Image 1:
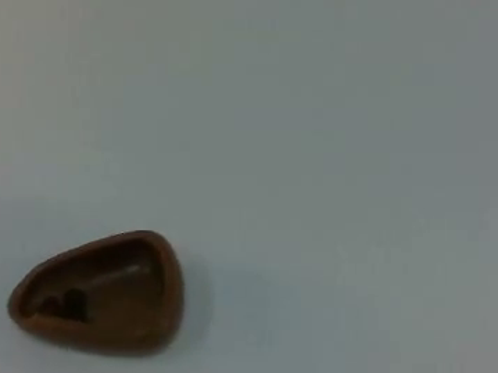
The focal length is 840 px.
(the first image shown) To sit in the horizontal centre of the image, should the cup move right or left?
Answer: Right
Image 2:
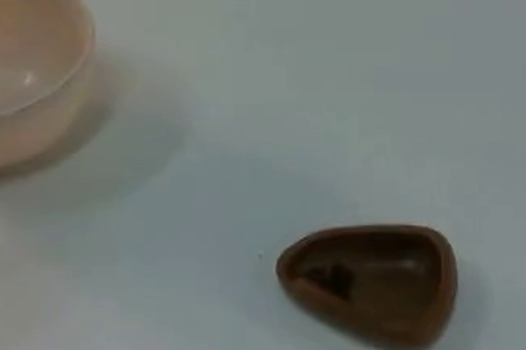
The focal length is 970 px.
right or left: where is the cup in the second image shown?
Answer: Right
